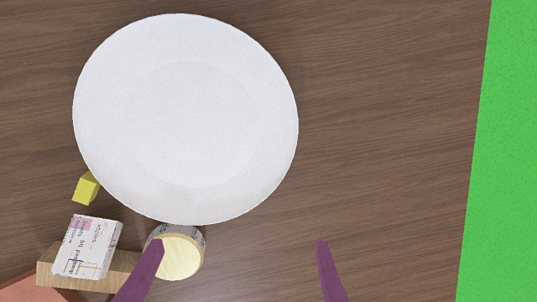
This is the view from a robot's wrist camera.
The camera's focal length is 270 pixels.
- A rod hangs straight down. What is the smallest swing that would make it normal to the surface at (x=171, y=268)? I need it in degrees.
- 0 deg
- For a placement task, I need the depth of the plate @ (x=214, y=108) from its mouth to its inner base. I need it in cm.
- 2 centimetres
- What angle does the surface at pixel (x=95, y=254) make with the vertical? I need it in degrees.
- 49 deg
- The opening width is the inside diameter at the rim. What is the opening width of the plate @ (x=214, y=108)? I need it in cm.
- 27 centimetres
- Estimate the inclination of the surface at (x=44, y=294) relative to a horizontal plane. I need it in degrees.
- 0 deg
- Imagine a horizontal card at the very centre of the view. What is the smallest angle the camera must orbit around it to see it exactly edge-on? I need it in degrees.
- 68 deg
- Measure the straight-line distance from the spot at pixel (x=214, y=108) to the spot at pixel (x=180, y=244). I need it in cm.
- 19 centimetres
